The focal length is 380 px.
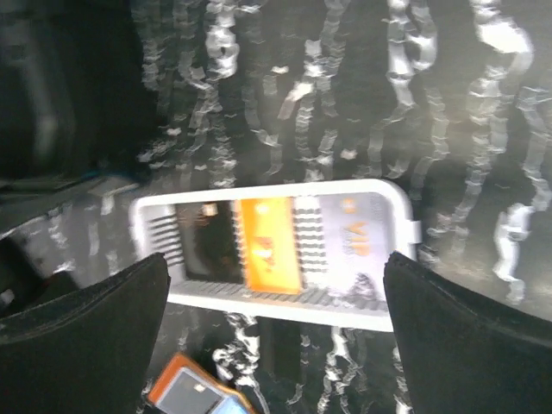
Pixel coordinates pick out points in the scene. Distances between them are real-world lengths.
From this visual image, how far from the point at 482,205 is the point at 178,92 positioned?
0.947ft

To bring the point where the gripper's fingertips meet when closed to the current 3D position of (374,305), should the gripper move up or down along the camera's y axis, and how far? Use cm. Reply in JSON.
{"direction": "down", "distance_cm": 5.6}

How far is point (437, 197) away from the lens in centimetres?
26.2

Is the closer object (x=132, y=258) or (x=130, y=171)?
(x=130, y=171)

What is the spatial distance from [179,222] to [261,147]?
0.440 feet

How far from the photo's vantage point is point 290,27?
0.971ft

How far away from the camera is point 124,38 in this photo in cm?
36.3

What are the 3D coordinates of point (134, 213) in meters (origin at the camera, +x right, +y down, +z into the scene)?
(-0.143, 0.007, 0.380)

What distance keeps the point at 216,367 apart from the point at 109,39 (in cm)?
35.6

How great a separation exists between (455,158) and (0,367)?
0.260 metres

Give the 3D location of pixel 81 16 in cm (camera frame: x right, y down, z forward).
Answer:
(-16.7, -16.3, 32.1)

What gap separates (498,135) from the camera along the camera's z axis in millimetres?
235

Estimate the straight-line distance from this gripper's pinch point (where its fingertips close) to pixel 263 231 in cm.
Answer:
18.1

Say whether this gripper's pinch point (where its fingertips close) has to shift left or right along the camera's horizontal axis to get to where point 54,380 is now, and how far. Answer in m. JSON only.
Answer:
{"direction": "left", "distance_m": 0.044}

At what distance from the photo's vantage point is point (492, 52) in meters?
0.228

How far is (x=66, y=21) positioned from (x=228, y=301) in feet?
0.889

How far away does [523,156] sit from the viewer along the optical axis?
230mm

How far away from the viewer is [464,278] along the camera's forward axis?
263 millimetres

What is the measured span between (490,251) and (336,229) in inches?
4.23

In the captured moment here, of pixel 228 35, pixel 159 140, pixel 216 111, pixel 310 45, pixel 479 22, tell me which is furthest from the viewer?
pixel 159 140

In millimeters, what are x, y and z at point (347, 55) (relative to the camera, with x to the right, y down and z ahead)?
(53, -112, 277)

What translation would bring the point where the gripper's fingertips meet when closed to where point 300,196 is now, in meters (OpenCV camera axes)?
(0.020, -0.029, 0.152)

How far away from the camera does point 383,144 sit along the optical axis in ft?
0.902

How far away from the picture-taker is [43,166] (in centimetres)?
30.1

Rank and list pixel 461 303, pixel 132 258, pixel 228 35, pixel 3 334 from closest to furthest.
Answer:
1. pixel 3 334
2. pixel 461 303
3. pixel 228 35
4. pixel 132 258

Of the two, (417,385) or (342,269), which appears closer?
(417,385)
